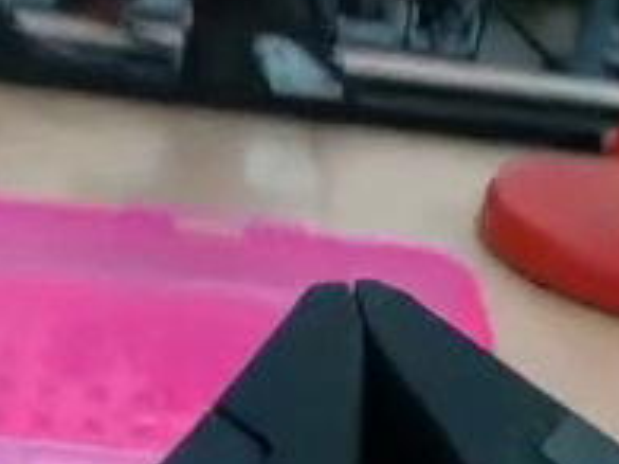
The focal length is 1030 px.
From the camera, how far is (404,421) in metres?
0.082

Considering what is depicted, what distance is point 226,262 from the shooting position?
1.449 feet

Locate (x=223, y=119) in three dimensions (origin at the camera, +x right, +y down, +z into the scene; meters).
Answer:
(-0.062, -0.082, 0.730)

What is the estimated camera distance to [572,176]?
0.639 meters

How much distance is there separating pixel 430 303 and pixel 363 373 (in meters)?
0.351

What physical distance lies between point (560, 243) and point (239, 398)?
0.494m

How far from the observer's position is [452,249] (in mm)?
587

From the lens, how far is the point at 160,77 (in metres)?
0.733

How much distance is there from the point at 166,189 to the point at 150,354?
21.5 centimetres

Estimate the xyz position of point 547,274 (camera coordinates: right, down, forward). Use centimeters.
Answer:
(12.6, 2.2, 55.4)

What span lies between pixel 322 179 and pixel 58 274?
0.838 ft

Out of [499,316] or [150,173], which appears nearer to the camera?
[499,316]

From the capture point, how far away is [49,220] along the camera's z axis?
433mm

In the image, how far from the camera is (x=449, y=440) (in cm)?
7.1

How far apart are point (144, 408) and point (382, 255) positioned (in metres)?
0.125

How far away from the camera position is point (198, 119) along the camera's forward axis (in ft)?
2.371

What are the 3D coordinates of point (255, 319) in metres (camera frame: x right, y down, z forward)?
(-0.023, 0.036, 0.430)

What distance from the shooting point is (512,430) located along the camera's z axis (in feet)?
0.238

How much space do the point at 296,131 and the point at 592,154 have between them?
22.7cm
